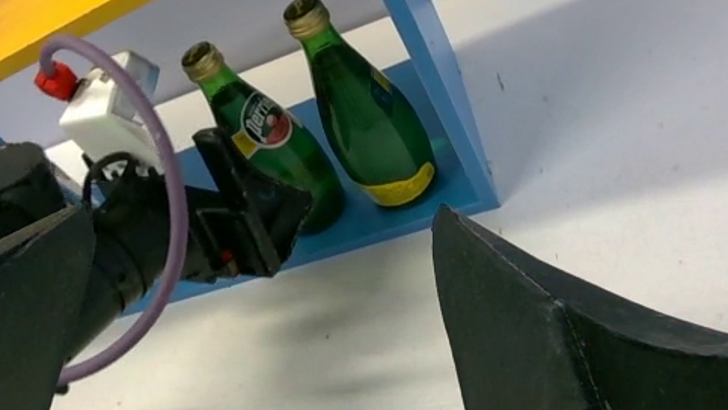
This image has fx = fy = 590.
How far from the tips of my gripper is the green bottle at (266, 133)?
1. 28.9 centimetres 2. 45.8 centimetres 3. 18.3 centimetres 4. 72.4 centimetres
-> 1. 28.9 centimetres
